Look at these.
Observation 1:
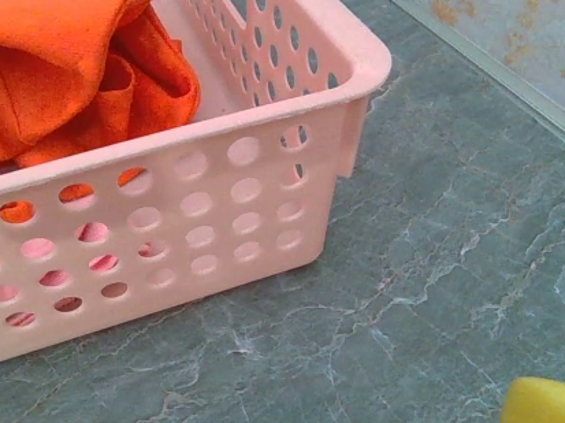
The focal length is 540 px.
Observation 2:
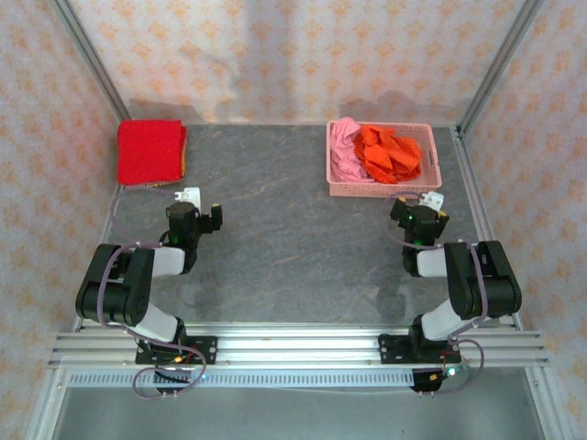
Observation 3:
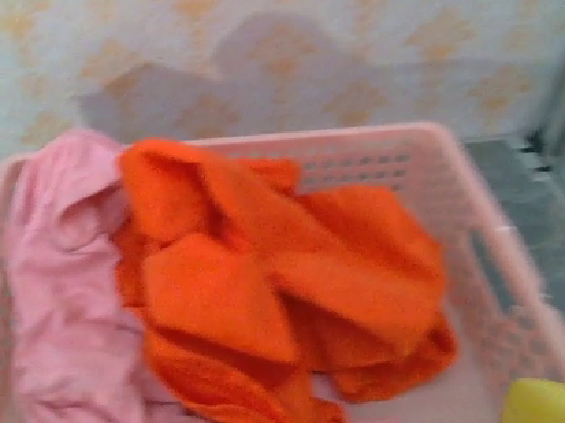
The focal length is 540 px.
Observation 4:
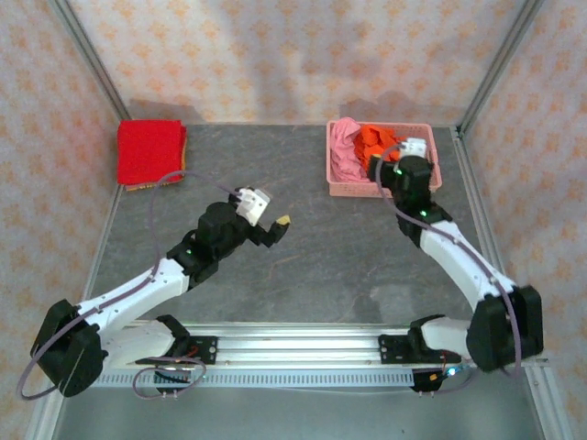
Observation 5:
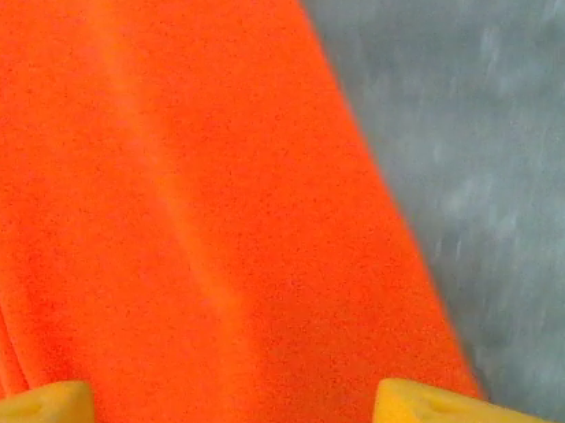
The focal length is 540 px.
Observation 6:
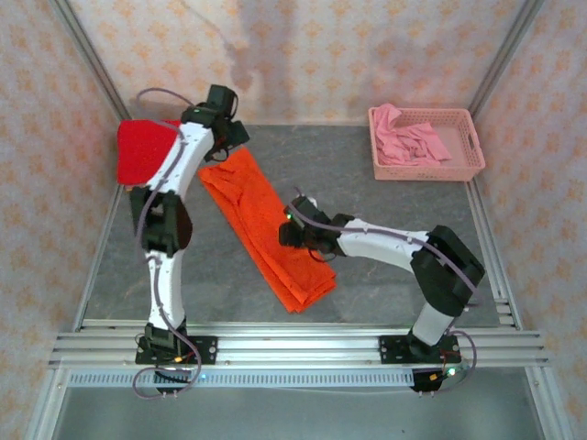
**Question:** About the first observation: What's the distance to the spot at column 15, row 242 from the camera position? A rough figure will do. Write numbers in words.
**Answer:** five inches

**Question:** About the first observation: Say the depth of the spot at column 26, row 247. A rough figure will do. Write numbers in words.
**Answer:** five inches

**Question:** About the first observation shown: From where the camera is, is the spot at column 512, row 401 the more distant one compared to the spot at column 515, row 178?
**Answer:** no

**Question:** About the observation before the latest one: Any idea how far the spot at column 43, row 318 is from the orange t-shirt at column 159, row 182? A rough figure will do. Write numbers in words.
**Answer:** three inches

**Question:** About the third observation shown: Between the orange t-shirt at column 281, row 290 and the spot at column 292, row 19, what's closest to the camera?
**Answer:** the orange t-shirt at column 281, row 290

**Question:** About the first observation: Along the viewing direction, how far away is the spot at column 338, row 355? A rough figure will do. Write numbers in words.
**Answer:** seven inches

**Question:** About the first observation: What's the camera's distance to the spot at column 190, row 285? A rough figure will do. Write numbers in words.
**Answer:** seven inches

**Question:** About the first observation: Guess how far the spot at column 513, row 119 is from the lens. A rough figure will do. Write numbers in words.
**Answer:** ten inches

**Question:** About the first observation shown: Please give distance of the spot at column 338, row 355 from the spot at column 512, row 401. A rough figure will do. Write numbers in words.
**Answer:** three inches

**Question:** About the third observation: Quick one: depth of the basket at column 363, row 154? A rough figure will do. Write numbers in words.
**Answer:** sixteen inches

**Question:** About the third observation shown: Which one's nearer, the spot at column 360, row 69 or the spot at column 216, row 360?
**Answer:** the spot at column 216, row 360

